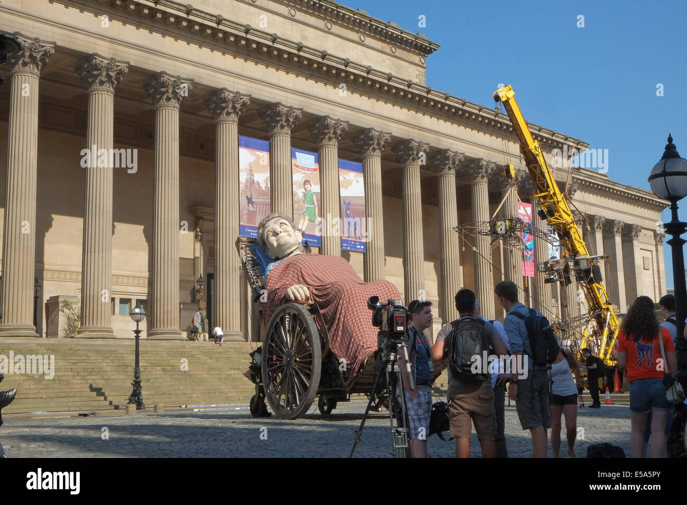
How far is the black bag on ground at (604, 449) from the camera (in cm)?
762.5
